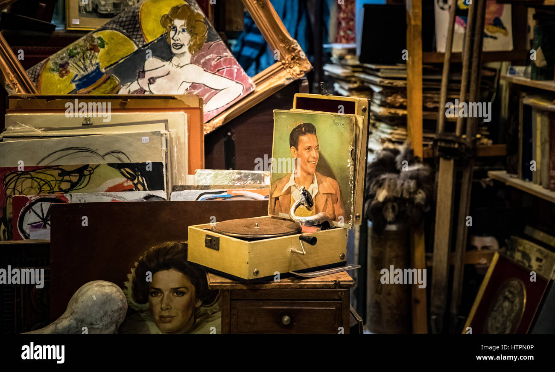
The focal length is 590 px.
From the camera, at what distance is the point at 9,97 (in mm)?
2361

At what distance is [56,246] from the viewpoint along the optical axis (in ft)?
6.59

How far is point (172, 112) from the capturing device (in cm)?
239

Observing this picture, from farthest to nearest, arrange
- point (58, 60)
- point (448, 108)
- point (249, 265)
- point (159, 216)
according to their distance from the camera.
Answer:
point (448, 108) → point (58, 60) → point (159, 216) → point (249, 265)

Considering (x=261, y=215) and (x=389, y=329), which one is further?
(x=389, y=329)

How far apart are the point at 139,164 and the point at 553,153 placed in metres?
1.99

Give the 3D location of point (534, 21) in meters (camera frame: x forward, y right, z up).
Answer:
(3.45, 1.50, 0.95)

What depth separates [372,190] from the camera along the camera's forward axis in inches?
135

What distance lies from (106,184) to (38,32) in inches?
38.0

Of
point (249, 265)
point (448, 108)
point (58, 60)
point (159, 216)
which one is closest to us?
point (249, 265)

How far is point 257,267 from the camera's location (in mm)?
1716

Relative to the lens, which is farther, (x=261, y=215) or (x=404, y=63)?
(x=404, y=63)

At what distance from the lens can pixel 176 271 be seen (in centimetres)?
206

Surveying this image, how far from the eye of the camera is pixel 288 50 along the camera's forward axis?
2.61 metres

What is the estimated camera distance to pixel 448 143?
131 inches

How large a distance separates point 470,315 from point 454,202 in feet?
2.21

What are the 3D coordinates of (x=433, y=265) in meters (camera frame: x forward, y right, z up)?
(3.50, 0.92, -0.47)

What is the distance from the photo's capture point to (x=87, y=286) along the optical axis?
188 centimetres

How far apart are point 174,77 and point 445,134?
1606 mm

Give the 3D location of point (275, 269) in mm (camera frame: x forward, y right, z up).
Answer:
(1752, -7, -246)

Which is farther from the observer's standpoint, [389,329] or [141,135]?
[389,329]

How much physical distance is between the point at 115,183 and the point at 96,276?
1.19ft

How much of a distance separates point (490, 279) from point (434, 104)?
42.4 inches
